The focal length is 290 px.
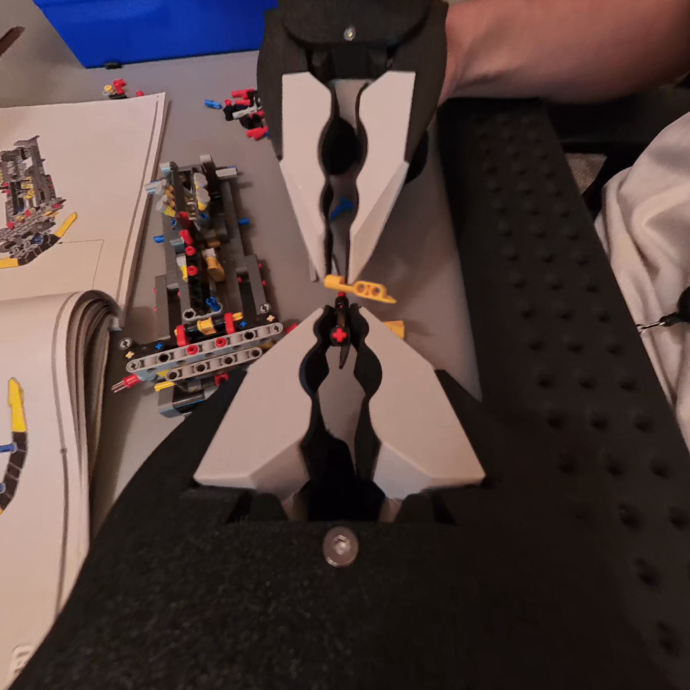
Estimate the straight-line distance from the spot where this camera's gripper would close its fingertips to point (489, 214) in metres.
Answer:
0.14

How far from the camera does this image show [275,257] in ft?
0.73

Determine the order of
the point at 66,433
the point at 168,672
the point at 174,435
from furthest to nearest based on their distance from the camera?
the point at 66,433 > the point at 174,435 > the point at 168,672

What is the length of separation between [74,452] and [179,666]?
0.537 feet

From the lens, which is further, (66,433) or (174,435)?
(66,433)

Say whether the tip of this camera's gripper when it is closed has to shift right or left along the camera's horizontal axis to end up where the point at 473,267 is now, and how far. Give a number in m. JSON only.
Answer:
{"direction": "right", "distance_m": 0.088}

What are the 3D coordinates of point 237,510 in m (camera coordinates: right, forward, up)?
(-0.022, 0.059, -0.034)

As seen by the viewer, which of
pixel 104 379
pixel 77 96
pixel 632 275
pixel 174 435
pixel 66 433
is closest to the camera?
pixel 174 435

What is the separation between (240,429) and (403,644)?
0.176 ft

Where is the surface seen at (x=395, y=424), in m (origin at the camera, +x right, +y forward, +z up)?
(0.013, 0.077, -0.021)

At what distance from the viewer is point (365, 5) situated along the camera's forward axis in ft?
0.44

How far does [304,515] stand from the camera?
151 millimetres

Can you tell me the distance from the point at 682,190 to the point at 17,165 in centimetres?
54.1

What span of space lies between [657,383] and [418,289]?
0.14 meters

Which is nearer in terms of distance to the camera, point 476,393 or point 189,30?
point 476,393

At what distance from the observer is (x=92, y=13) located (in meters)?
0.29

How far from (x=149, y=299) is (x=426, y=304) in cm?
19.9

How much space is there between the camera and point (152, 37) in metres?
0.32

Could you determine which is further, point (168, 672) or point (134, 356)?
point (134, 356)

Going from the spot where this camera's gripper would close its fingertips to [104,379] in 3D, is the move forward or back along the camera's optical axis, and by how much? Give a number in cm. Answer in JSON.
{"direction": "forward", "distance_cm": 3.2}

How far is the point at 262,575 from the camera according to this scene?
4.6cm

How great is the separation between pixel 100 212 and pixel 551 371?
0.35 m

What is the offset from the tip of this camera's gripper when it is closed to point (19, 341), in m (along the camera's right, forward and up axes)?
(-0.173, 0.001, -0.013)

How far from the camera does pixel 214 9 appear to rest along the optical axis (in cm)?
30.5

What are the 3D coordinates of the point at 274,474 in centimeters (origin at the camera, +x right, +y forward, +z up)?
(-1.6, 6.5, -2.9)

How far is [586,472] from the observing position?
0.14 meters

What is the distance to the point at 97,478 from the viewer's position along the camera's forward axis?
0.16 meters
